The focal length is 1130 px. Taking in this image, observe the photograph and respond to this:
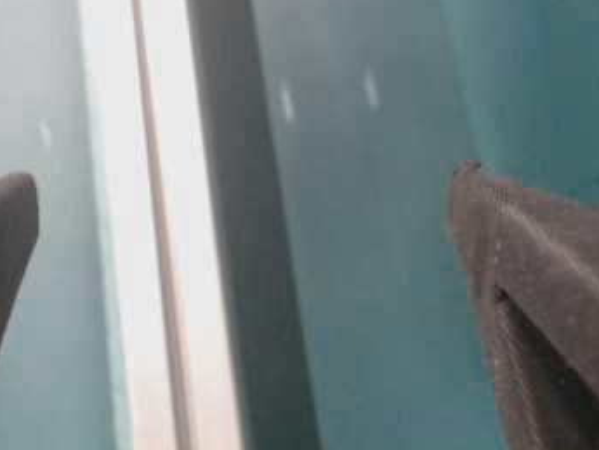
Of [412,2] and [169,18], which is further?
[412,2]

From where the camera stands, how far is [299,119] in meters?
0.390

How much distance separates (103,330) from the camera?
0.365m

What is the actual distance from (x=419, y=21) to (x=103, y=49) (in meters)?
0.119

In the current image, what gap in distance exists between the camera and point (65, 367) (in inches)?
14.20

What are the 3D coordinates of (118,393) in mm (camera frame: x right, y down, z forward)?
(-57, 53, 356)

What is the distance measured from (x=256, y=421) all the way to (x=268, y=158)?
0.089 meters

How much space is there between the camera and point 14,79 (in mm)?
396

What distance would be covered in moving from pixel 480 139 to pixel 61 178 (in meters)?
0.143

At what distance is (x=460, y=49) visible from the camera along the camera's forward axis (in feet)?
1.309

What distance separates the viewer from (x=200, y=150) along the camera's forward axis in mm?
326

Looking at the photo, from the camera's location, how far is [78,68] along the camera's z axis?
397mm

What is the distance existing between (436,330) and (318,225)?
0.169 feet

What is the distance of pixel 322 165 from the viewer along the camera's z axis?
383mm

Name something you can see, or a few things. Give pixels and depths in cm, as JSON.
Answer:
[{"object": "rail", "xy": [139, 176], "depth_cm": 32.9}]

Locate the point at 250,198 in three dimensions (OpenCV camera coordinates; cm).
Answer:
(-1.6, -0.9, 38.0)
